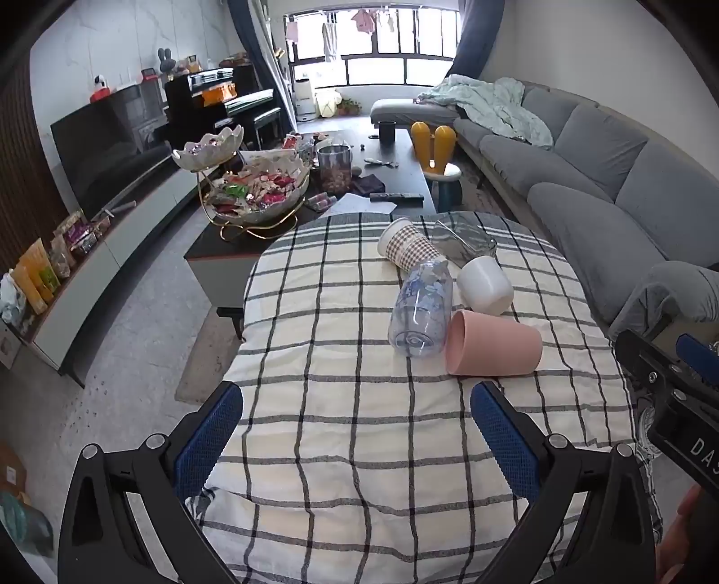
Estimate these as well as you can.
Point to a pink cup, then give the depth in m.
(494, 343), 0.264 m

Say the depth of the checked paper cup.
Roughly 0.387 m

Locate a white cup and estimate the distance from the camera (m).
(485, 285), 0.332 m

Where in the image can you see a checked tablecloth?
(351, 341)

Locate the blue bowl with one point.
The camera can't see the blue bowl from here.

